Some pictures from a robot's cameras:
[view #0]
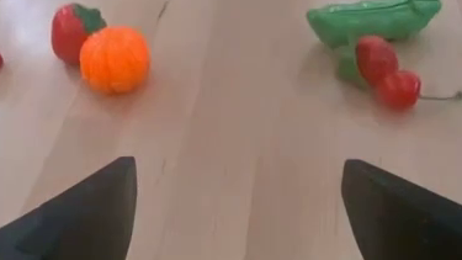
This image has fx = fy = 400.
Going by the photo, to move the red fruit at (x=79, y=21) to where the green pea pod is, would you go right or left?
right
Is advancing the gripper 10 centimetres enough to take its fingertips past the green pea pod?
no
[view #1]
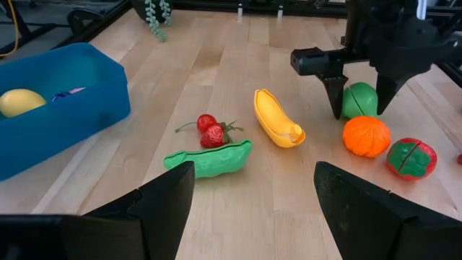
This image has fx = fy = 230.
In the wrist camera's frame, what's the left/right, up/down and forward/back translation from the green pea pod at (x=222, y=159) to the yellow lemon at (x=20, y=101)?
24.9 centimetres to the left, 6.7 centimetres up, 4.5 centimetres forward
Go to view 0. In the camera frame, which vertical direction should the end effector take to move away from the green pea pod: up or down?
down
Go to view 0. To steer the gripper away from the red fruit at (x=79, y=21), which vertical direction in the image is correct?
down
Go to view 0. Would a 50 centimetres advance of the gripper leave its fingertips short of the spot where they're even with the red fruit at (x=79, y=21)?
no
